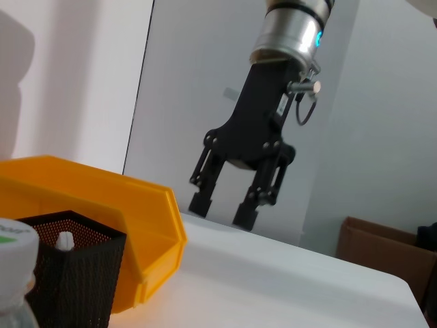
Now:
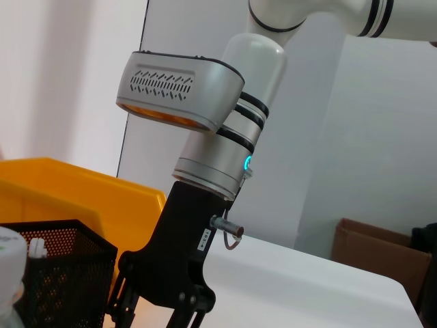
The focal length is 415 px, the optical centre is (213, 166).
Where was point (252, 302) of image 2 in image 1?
[257, 299]
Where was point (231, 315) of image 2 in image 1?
[236, 311]
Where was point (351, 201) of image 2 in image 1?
[356, 200]
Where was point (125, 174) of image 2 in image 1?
[131, 173]
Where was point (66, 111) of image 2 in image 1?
[72, 110]
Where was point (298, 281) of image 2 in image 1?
[302, 279]
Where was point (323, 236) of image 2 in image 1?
[328, 234]
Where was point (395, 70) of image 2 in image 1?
[399, 68]
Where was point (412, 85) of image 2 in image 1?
[417, 83]
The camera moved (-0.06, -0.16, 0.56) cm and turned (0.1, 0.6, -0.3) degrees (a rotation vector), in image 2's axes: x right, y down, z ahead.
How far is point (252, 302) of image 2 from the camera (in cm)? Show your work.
In image 1: (257, 299)
Lens distortion: small
With the camera's turn undone = (257, 299) rotated by (-0.1, -0.6, 0.3) degrees = (252, 300)
Parallax in y = 300 - 302 = -2 px, too small to triangulate
Depth ≈ 54.8 cm
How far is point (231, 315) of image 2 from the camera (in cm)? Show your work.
In image 1: (236, 311)
Lens distortion: small
With the camera's turn undone = (236, 311) rotated by (-0.1, -0.6, 0.3) degrees = (231, 312)
Parallax in y = 312 - 315 = -3 px, too small to triangulate
Depth ≈ 50.1 cm
